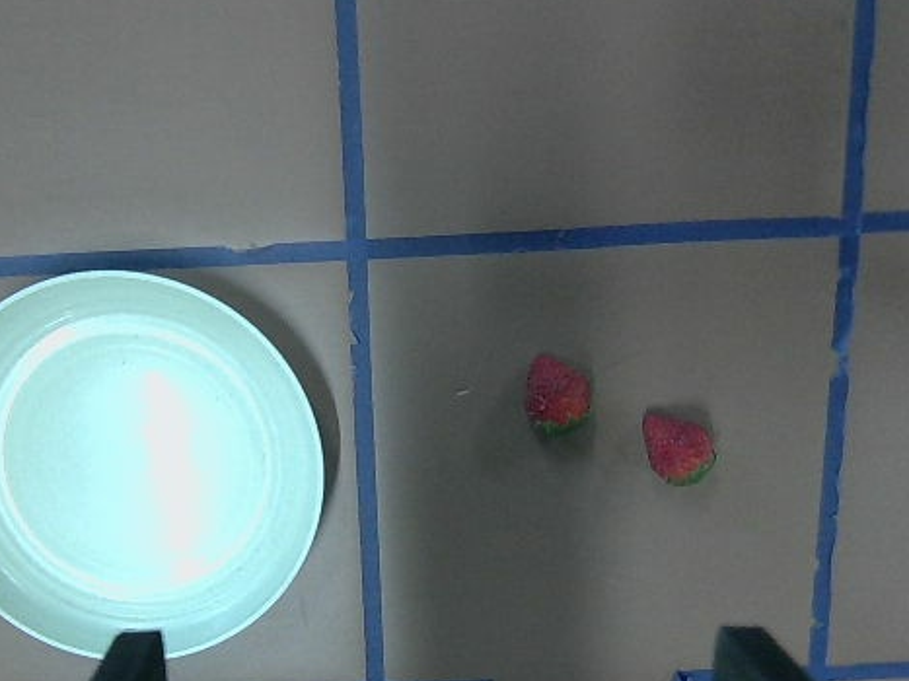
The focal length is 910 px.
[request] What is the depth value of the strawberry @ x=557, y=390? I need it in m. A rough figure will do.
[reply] 0.43 metres
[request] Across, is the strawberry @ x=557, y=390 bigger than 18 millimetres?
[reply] yes
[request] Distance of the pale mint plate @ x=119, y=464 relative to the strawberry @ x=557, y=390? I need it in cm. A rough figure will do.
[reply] 22 centimetres
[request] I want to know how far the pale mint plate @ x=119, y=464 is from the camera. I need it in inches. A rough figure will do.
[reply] 18 inches
